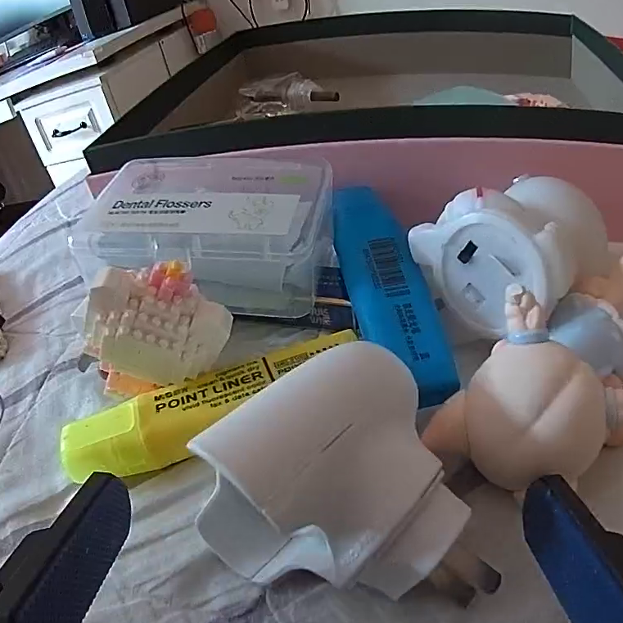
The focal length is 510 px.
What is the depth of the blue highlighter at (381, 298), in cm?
16.1
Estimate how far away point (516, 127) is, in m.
0.168
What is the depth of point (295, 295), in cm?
16.1
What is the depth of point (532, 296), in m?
0.125
